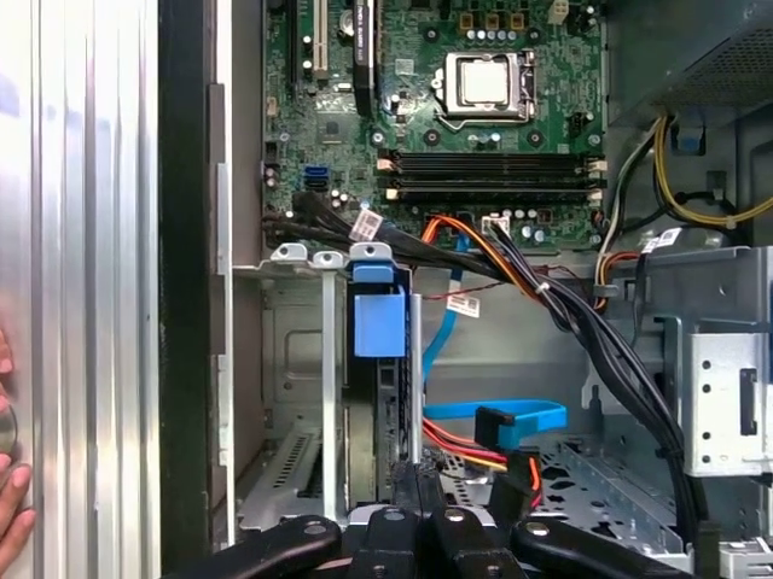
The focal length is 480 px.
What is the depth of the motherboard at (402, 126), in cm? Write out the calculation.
Real span ≈ 24.4 cm
Opposite edges: (266, 126), (604, 126)
Span in the image = 604 - 266 = 338 px
Depth = focal length * real span / span in the image = 480 * 24.4 / 338 = 34.7 cm
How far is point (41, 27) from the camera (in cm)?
35.4
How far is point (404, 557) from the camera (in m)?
0.09
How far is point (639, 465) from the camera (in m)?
0.30
